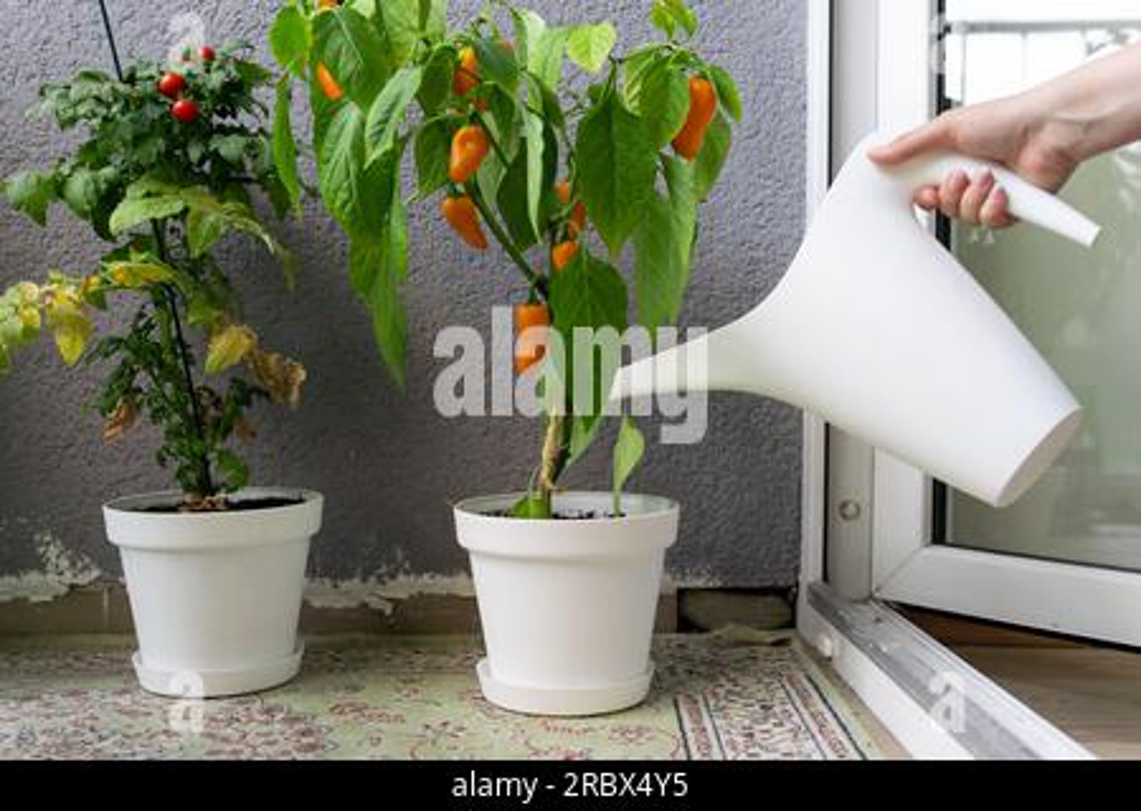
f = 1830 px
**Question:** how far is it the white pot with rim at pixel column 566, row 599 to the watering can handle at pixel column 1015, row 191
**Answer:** 1.6 feet

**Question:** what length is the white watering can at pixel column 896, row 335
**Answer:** 1.1 feet

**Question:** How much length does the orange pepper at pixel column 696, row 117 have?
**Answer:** 0.2 feet

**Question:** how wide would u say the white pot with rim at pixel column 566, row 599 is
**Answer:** 0.6 feet

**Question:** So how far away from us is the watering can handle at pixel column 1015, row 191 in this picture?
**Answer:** 4.1 feet

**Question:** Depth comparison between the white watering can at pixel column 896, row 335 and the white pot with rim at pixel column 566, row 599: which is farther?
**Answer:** The white pot with rim

